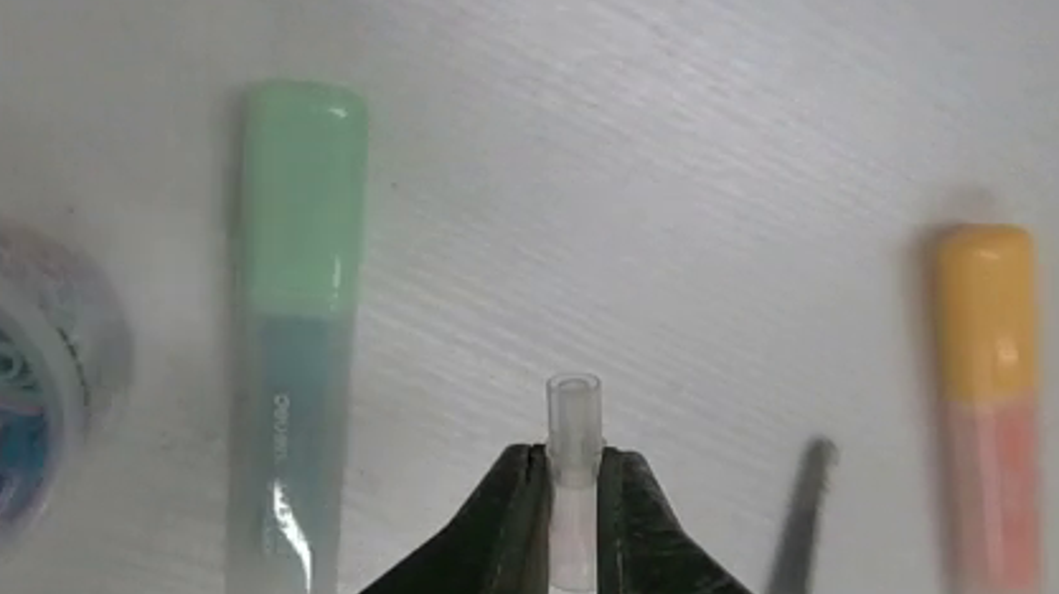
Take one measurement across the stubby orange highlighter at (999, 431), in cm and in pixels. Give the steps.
Physical size ≈ 2.2 cm
Endpoints: (949, 434), (1037, 430)
Size in the image = √((1037 - 949)² + (434 - 430)²) = 88 px
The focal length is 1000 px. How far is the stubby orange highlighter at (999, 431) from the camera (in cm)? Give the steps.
Distance from the camera = focal length · physical size / size in the image = 1000 · 2.2 / 88 = 25.0 cm
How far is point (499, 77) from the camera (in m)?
0.213
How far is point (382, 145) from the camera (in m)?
0.209
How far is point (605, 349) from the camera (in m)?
0.233
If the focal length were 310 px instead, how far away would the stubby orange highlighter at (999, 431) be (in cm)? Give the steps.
Distance from the camera = focal length · physical size / size in the image = 310 · 2.2 / 88 = 7.8 cm
